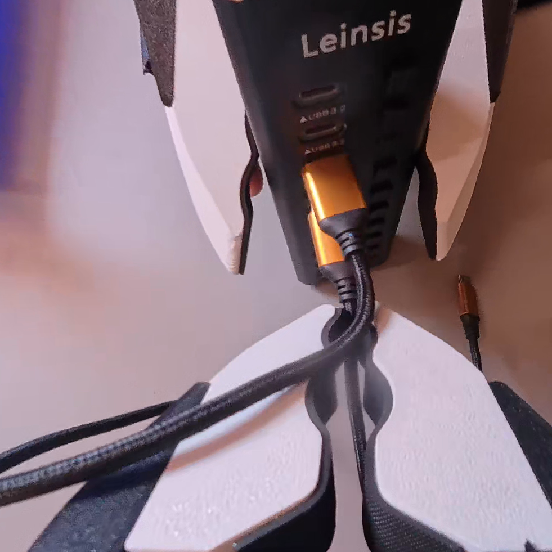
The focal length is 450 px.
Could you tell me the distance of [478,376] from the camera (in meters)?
0.089

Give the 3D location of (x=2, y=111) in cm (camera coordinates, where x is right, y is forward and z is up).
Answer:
(-13.0, 26.5, 7.6)

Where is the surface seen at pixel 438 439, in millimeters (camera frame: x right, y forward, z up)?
(29, 74, -30)

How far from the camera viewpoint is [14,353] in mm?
249

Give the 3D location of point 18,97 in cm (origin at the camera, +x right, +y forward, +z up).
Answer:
(-12.3, 26.6, 8.3)

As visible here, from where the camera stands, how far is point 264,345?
0.353 feet

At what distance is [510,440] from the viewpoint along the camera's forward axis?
72 millimetres

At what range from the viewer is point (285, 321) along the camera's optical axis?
0.246 meters

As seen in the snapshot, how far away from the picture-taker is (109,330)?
0.249 m

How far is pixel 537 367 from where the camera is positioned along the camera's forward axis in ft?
0.772

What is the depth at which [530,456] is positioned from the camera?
6.9 cm

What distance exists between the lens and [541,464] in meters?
0.066
